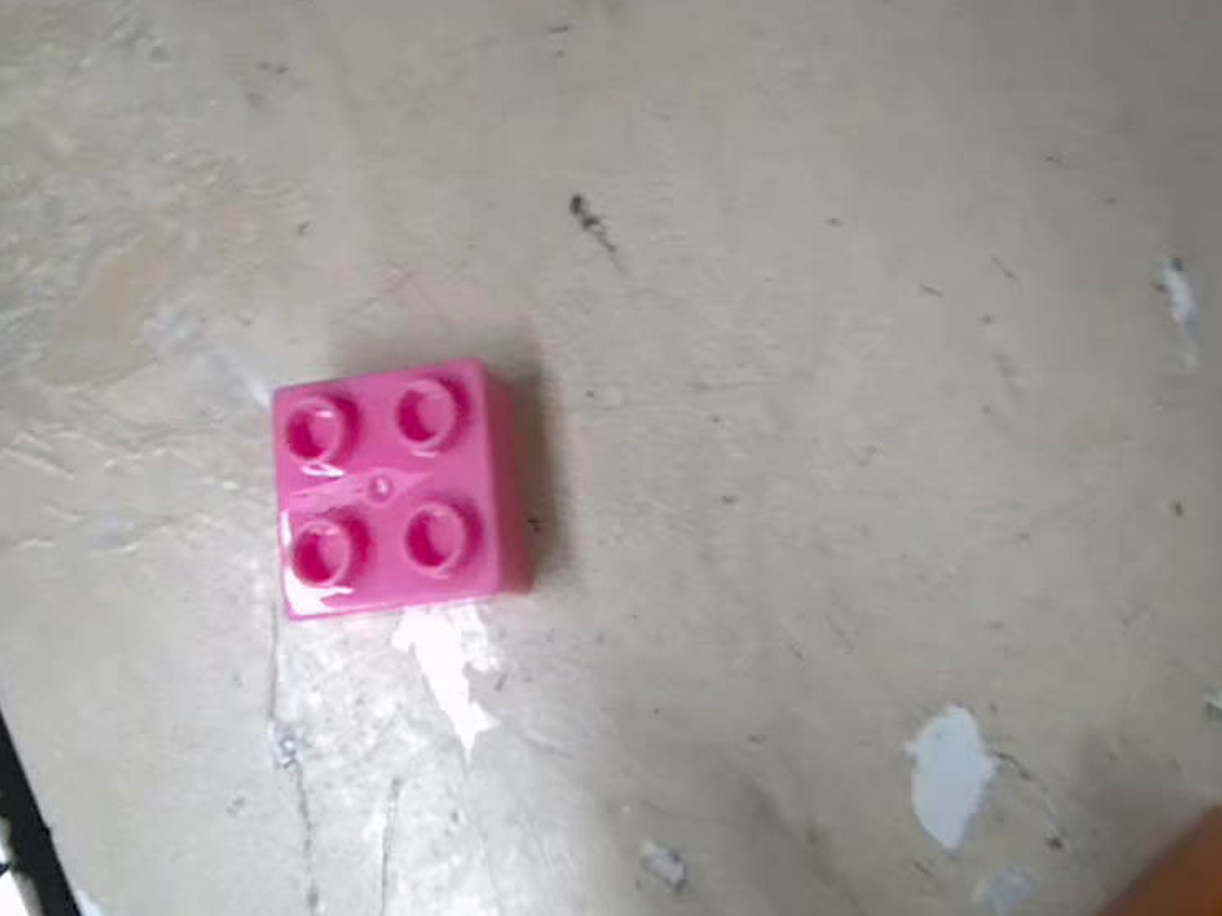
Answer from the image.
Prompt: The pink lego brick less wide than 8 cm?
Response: Yes

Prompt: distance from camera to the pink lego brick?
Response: 15.3 cm

